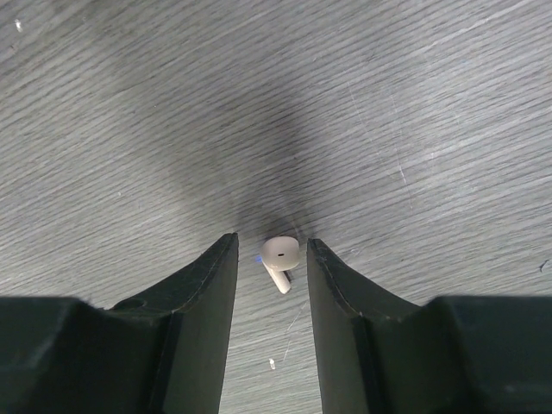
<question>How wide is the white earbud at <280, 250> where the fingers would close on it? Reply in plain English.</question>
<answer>The white earbud at <280, 250> measures 15 mm across.</answer>
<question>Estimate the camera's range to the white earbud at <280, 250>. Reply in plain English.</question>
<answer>Relative to the camera, the white earbud at <280, 250> sits at a depth of 146 mm.</answer>
